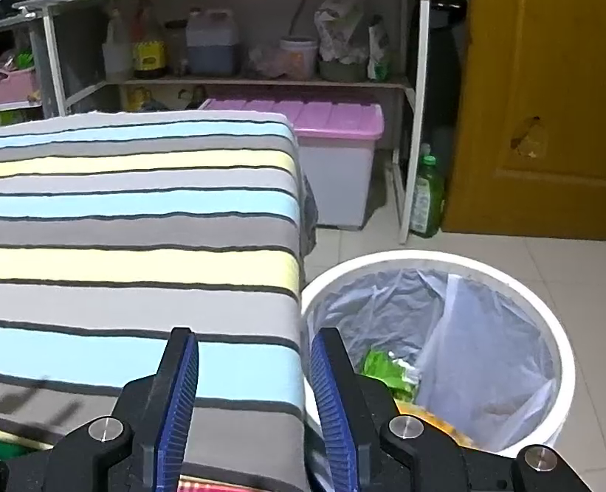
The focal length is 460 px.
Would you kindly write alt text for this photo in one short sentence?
A robot gripper reaches out beside a striped surface and a lined round bin, with shelves behind.
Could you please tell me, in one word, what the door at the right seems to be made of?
Wood
Along the viewing direction, how far away is the striped cloth near (105,250) in centimetres?
36.3
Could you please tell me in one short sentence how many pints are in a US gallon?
There are eight pints in a US gallon.
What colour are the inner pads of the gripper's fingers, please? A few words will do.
Dark blue
I want to know how far the open wooden door near (579,28) is from the camera. Use centimetres.
94.8
